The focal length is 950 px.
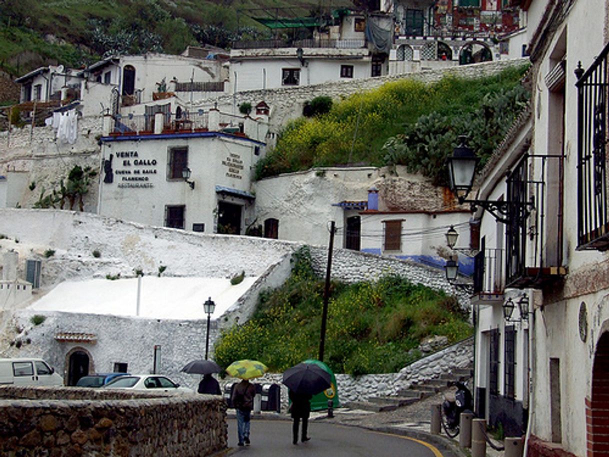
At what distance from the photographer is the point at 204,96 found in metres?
54.3

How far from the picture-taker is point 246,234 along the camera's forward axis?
147ft

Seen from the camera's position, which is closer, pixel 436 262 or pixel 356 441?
pixel 356 441

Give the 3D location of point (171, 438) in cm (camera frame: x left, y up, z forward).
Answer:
(183, -290, 1313)

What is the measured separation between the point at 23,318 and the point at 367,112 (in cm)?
2019

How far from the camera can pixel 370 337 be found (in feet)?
104

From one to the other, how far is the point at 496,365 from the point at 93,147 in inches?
1373

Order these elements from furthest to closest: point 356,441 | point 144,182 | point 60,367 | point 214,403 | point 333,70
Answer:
point 333,70 → point 144,182 → point 60,367 → point 356,441 → point 214,403

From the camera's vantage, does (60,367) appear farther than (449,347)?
Yes

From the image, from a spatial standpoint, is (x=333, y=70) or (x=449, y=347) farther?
(x=333, y=70)

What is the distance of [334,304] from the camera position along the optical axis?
113 feet

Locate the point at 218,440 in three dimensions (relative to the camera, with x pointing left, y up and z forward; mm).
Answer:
(1474, -3627, 16297)

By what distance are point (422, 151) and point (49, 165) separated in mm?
21528

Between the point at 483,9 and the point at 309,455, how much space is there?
4370 cm

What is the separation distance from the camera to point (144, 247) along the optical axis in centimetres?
4012

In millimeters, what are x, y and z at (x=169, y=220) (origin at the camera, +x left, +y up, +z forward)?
(6258, 359, 44125)

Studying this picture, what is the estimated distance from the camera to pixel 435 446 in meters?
18.5

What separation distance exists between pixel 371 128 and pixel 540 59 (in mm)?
35145

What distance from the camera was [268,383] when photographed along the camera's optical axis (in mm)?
30172

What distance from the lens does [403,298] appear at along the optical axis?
1330 inches

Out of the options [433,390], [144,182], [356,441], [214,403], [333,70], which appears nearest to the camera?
[214,403]

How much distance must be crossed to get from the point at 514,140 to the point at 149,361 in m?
20.7

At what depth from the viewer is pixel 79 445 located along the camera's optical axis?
1045cm
